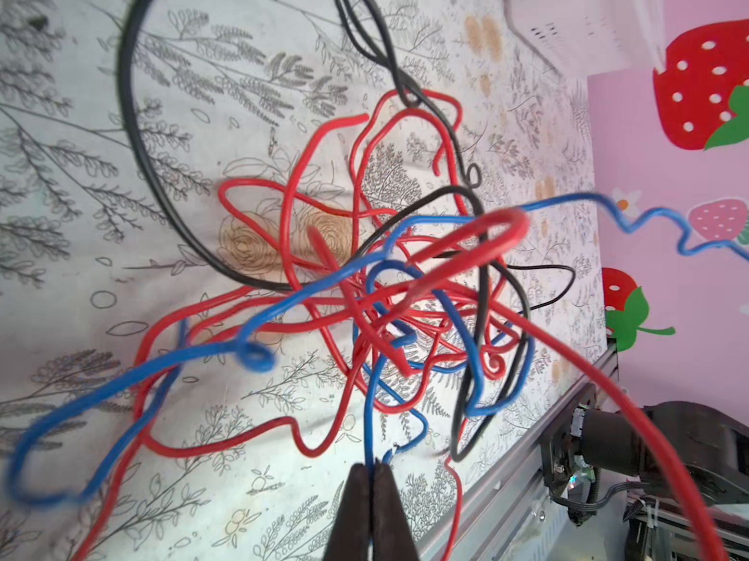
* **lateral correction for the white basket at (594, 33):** 23.3 cm to the right
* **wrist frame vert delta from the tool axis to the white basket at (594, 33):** 16.4 cm up
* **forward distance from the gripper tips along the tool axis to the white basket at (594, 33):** 34.2 cm
